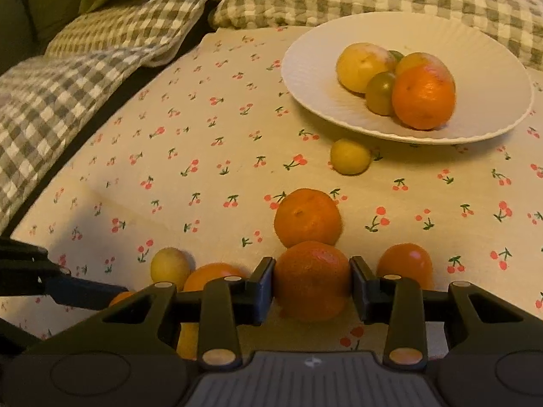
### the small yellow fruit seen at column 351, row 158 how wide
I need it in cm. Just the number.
2.8

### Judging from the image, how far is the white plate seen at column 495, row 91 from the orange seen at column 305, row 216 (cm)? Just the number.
19.0

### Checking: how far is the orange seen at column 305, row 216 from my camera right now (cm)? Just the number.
16.9

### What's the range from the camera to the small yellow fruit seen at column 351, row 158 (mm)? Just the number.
207

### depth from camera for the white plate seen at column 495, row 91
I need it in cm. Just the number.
22.2

